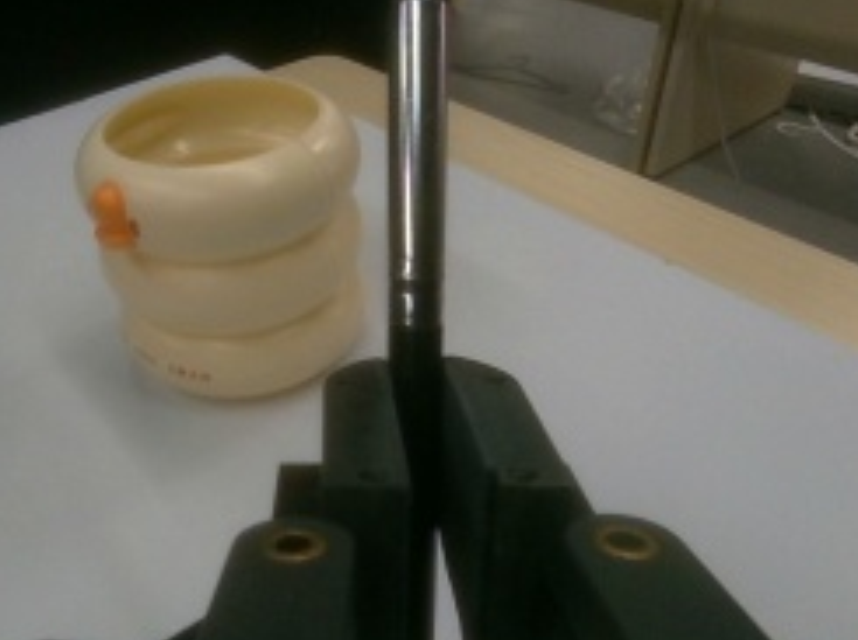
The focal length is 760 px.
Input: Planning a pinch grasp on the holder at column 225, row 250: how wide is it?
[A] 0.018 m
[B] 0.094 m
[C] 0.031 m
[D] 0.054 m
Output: B
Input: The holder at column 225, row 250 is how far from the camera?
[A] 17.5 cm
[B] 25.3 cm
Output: B
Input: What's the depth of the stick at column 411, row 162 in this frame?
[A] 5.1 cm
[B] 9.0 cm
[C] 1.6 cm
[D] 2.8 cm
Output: B
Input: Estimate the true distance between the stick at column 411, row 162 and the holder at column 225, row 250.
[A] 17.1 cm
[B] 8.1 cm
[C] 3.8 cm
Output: A
